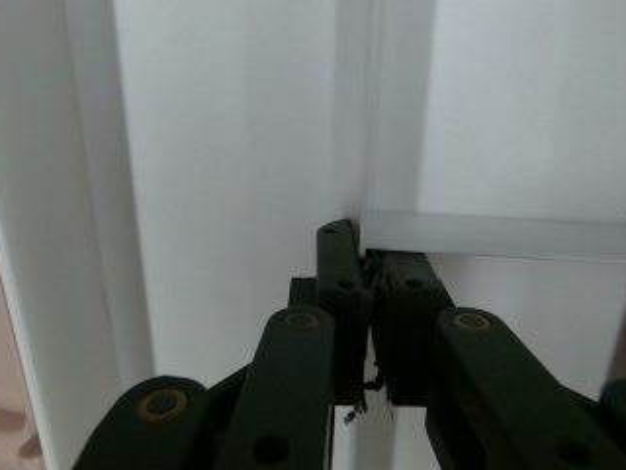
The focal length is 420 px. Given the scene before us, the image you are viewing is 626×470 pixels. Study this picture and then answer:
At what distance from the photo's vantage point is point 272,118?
102mm

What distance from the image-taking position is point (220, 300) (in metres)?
0.119

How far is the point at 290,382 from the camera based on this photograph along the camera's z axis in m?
0.053

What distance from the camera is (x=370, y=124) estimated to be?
9.6 cm

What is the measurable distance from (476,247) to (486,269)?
2.6 centimetres

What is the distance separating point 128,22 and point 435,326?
0.097 metres

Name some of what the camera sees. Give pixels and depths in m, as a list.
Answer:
- thin white divider [538,239]: 0.087 m

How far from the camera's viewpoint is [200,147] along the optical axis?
10.7 cm

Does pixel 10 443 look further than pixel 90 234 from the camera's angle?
Yes

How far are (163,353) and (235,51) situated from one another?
0.086 metres

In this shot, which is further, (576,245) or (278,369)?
(576,245)

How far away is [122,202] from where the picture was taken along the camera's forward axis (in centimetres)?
11.5

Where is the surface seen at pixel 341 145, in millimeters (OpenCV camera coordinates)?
(7, -21, 101)

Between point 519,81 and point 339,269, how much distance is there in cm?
5.8

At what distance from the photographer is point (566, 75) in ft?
0.289

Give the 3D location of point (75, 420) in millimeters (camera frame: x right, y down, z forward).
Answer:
(-62, 48, 112)

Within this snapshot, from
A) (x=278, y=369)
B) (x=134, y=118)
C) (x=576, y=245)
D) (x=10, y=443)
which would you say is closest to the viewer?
(x=278, y=369)

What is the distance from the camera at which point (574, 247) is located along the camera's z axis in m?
0.079
